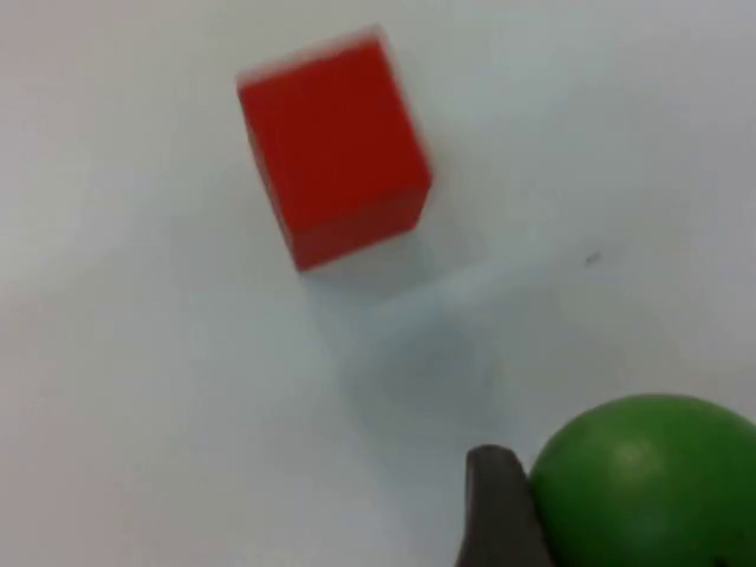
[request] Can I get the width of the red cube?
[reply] Somewhere near 43 mm.
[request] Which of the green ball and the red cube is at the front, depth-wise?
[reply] The green ball is in front.
